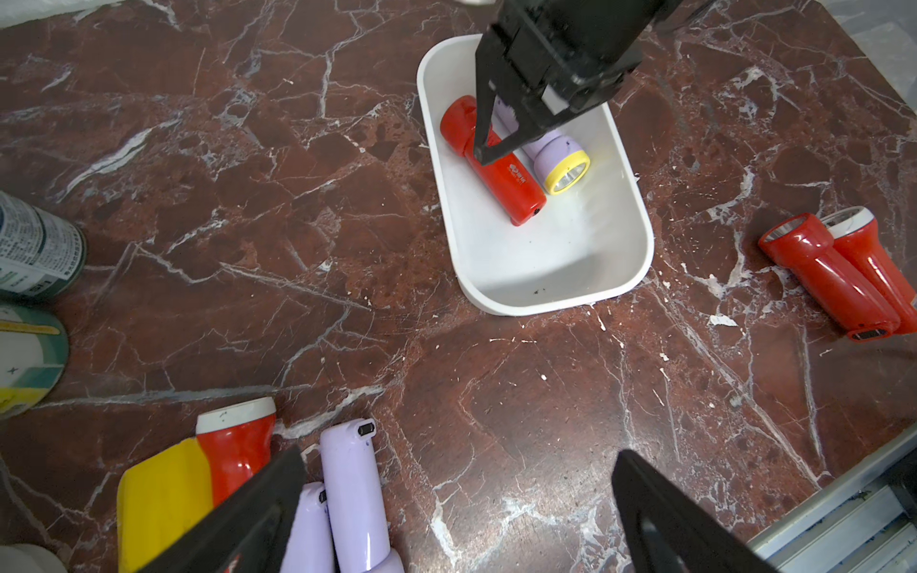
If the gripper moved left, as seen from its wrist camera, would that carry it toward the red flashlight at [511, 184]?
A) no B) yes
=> A)
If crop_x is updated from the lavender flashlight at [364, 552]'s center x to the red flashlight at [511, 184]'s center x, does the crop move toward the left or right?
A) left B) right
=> B)
